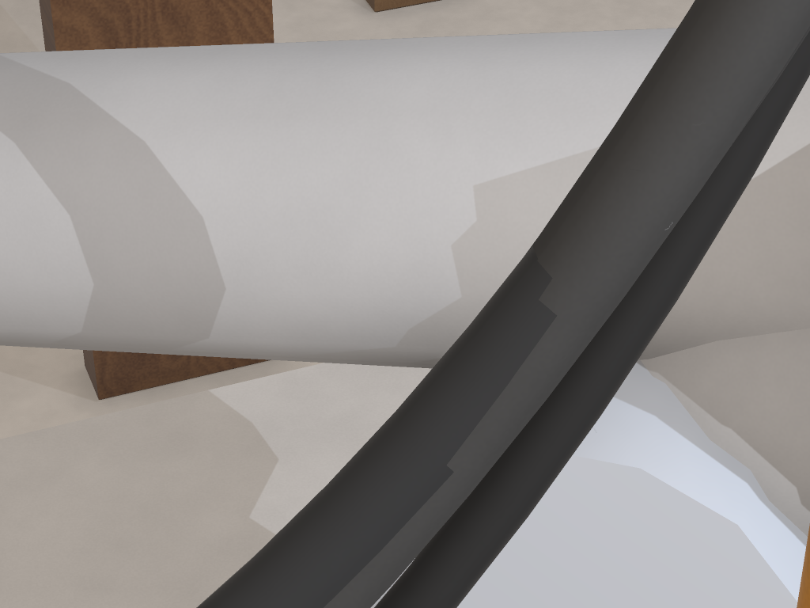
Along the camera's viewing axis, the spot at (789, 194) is 39.6cm out.
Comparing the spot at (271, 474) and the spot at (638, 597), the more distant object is the spot at (271, 474).
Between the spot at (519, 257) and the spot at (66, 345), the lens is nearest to the spot at (519, 257).
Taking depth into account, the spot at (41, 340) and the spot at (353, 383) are 23.6cm apart.
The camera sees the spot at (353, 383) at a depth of 74.6cm.
